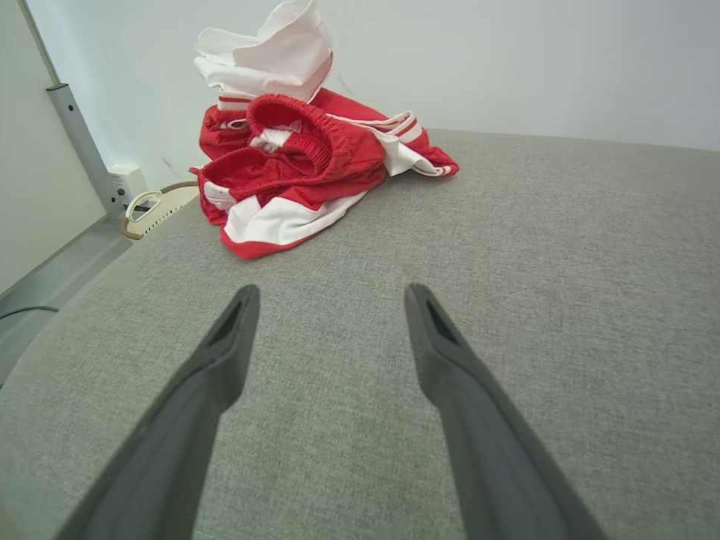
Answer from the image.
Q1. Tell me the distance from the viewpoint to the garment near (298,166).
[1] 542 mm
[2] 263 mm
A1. 2

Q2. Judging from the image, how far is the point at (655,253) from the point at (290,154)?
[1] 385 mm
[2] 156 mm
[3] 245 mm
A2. 3

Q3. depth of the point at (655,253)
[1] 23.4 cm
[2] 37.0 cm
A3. 1

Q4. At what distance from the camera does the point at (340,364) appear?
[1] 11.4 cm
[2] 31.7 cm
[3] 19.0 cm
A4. 3

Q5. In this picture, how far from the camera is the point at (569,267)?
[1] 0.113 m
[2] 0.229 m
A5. 2

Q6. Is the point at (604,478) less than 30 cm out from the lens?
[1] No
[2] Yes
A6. 2

